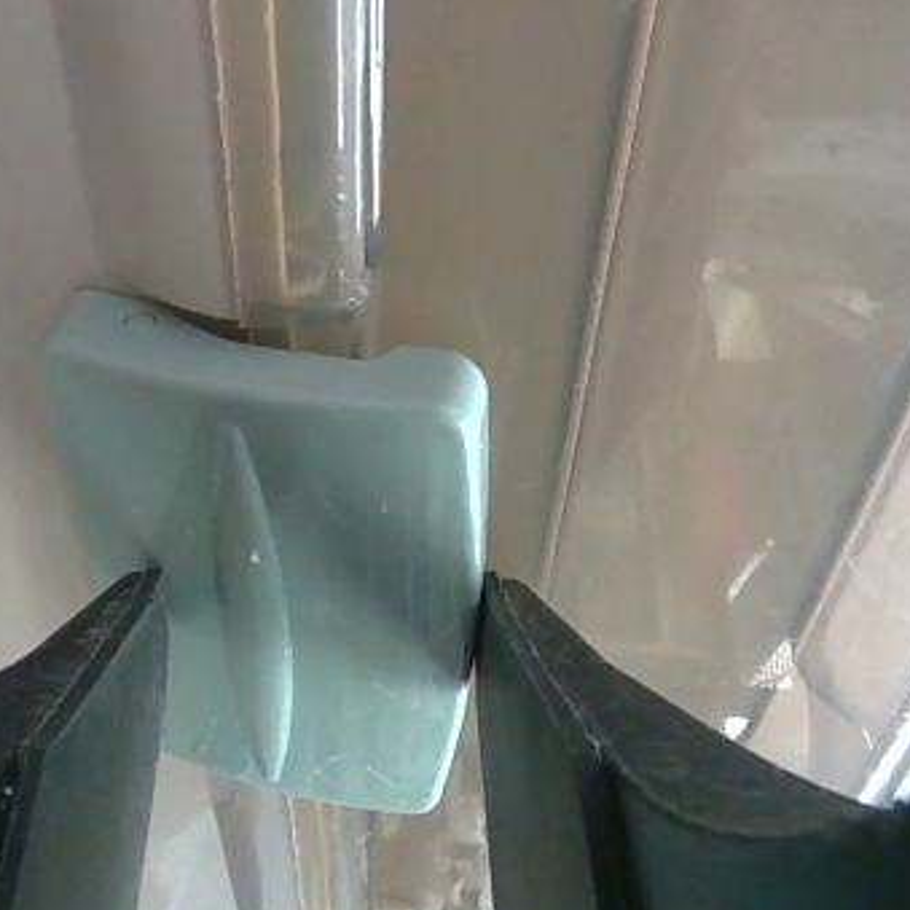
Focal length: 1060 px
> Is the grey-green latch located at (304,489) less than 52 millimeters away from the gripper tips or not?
Yes.
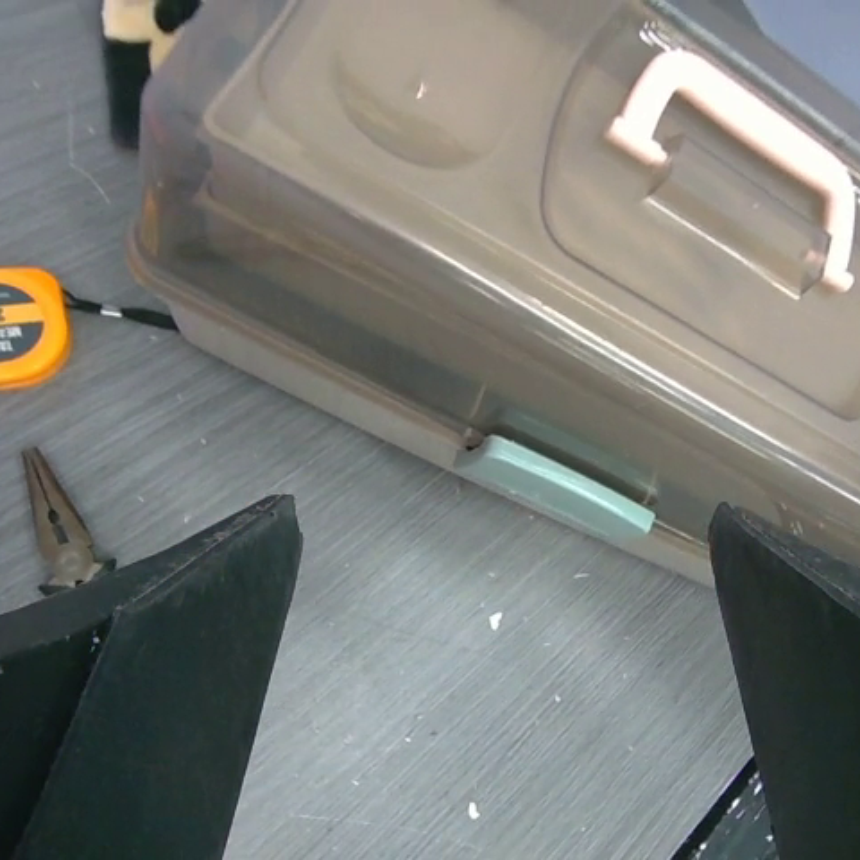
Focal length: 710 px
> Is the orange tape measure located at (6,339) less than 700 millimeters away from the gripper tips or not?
Yes.
